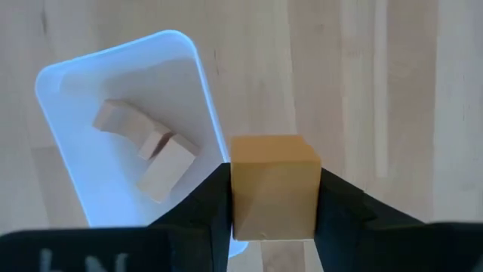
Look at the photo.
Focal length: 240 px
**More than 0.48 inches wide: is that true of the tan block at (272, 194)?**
yes

